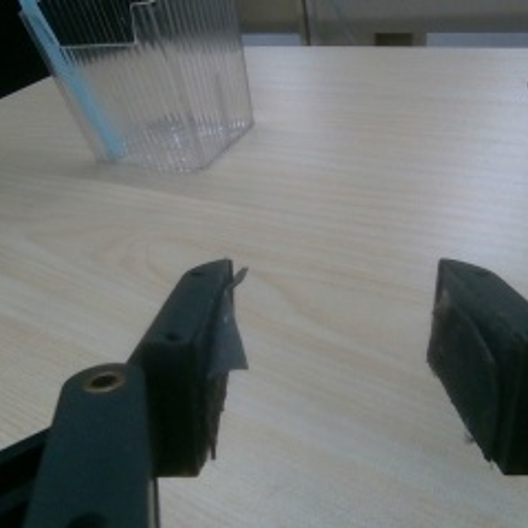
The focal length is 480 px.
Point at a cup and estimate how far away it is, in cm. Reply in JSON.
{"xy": [157, 89], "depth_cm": 28.7}
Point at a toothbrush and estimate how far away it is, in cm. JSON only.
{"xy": [73, 89], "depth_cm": 31.5}
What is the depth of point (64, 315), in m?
0.231
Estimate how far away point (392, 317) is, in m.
0.200
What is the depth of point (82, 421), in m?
0.061
